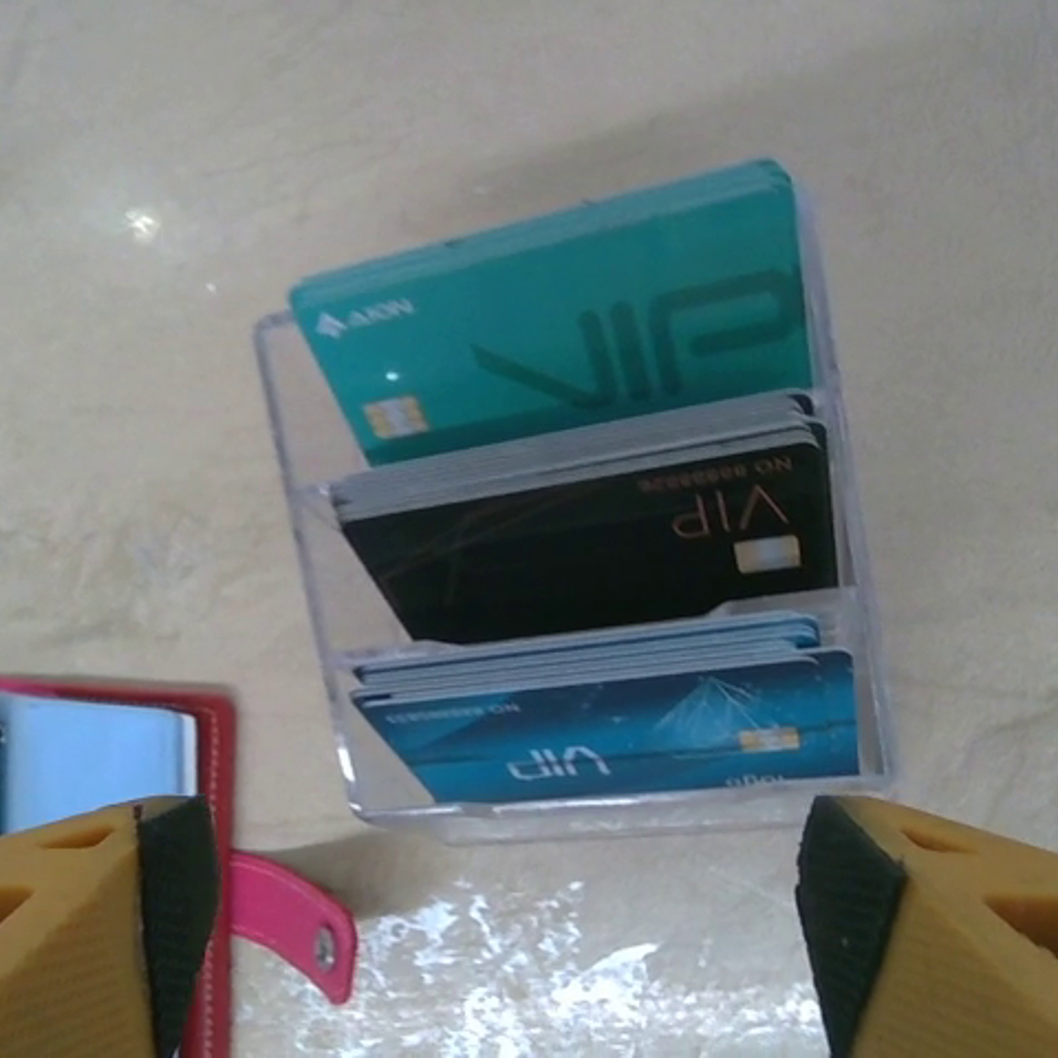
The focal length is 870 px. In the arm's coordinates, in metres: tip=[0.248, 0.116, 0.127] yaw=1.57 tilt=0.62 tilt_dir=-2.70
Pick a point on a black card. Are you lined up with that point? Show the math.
Black card: at (697, 534)
Going straight down, the gripper lands at: (625, 735)
Offset right in the image ≈ 0.016 m
Offset up in the image ≈ 0.038 m
Image right, in the arm's axes = (cos(yaw), sin(yaw)) = (cos(1.57), sin(1.57)) = (0.001, 1.000)
Image up, in the arm's axes = (-sin(yaw), cos(yaw)) = (-1.000, 0.001)
Move = offset right × image right + offset up × image up = 0.016 × (0.001, 1.000) + 0.038 × (-1.000, 0.001) = (-0.038, 0.016) m
Target = tip + move = (0.248, 0.116) + (-0.038, 0.016) = (0.210, 0.132) m
Length of the move = √((-0.038)² + 0.016²) = 0.041 m
Lined up (within 0.02 m)? 0.041 ≥ 0.02, so no
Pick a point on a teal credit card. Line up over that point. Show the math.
Teal credit card: at (653, 298)
Going straight down, the gripper lands at: (625, 735)
Offset right in the image ≈ 0.010 m
Offset up in the image ≈ 0.076 m
Image right, in the arm's axes = (cos(yaw), sin(yaw)) = (cos(1.57), sin(1.57)) = (0.001, 1.000)
Image up, in the arm's axes = (-sin(yaw), cos(yaw)) = (-1.000, 0.001)
Move = offset right × image right + offset up × image up = 0.010 × (0.001, 1.000) + 0.076 × (-1.000, 0.001) = (-0.076, 0.010) m
Target = tip + move = (0.248, 0.116) + (-0.076, 0.010) = (0.172, 0.126) m
Length of the move = √((-0.076)² + 0.010²) = 0.077 m
Lined up before the move (within 0.02 m)? 0.077 ≥ 0.02, so no
